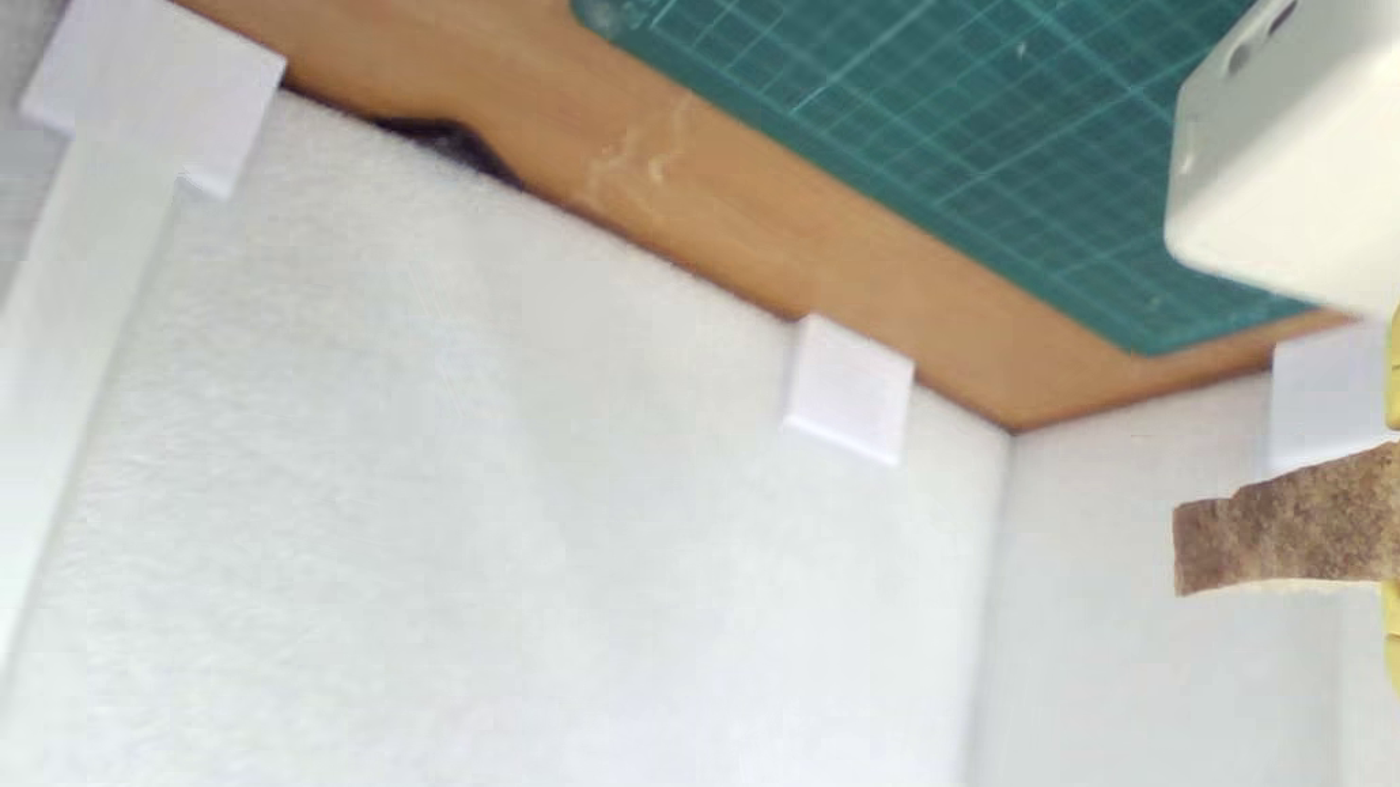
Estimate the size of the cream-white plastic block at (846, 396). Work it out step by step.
Physical span ≈ 6.1 cm
Endpoints: (830, 441), (869, 338)
Apparent span = √((869 − 830)² + (441 − 338)²) = 110 px
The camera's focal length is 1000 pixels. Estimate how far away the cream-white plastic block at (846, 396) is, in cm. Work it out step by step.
Depth = focal length × physical span ÷ apparent span = 1000 × 6.1 ÷ 110 = 55.5 cm
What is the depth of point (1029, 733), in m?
0.540
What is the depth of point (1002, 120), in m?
0.362
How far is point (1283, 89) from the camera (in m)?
0.270
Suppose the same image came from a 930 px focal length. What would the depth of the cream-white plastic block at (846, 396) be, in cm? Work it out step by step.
Depth = focal length × physical span ÷ apparent span = 930 × 6.1 ÷ 110 = 51.6 cm
